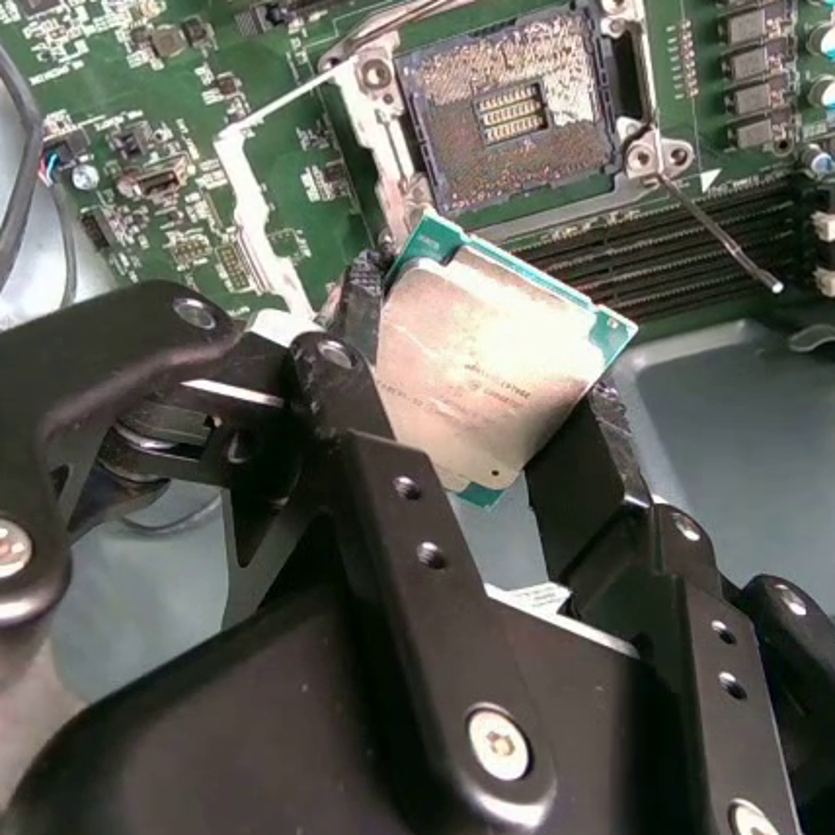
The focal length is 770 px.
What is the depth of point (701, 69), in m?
0.227
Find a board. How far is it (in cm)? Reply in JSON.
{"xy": [110, 61], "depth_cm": 22.6}
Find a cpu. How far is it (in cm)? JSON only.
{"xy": [504, 344], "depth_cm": 14.5}
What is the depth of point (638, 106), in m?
0.232
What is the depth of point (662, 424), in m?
0.246
